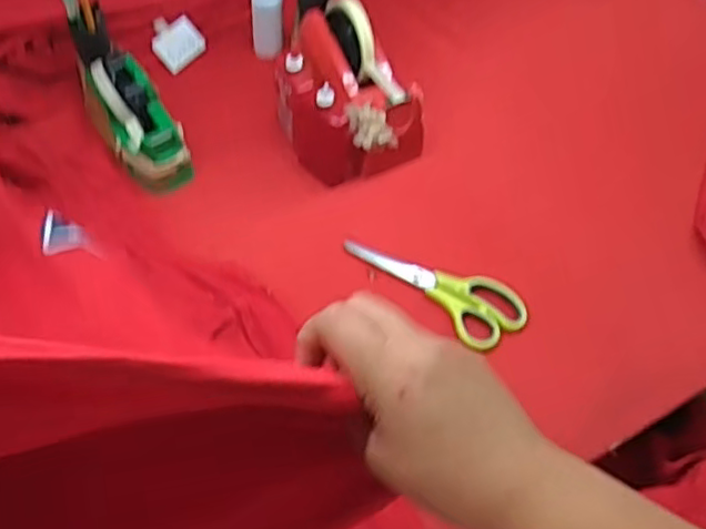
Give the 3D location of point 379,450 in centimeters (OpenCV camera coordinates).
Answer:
(1.2, 9.4, 36.0)

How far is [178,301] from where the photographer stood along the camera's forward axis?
2.026 ft

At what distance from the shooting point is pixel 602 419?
0.677 meters

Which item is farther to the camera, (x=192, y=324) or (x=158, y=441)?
(x=192, y=324)

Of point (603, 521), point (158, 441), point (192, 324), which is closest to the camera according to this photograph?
point (603, 521)

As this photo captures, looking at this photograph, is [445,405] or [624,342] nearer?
[445,405]

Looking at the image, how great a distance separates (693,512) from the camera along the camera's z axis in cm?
71.2

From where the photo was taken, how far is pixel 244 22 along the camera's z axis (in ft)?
2.971

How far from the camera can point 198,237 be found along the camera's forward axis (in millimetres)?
754

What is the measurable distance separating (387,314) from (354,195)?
439 mm

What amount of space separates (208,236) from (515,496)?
1.631 feet

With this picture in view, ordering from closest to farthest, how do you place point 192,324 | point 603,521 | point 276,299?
point 603,521 → point 192,324 → point 276,299

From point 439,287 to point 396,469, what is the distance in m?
0.386

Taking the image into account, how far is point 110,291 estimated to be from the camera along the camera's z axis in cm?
58.4

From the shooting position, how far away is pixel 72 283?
58.3 centimetres

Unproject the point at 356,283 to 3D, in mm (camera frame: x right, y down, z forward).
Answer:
(1, 20, 726)

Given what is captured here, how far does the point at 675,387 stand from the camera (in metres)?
0.682

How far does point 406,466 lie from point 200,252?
45.0 centimetres

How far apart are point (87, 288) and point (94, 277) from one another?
19mm

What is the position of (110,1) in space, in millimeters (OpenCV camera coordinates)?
(-295, -316, 854)

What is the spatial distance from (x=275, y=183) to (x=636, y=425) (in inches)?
17.00

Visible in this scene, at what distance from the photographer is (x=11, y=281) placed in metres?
0.584

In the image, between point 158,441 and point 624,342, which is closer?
point 158,441
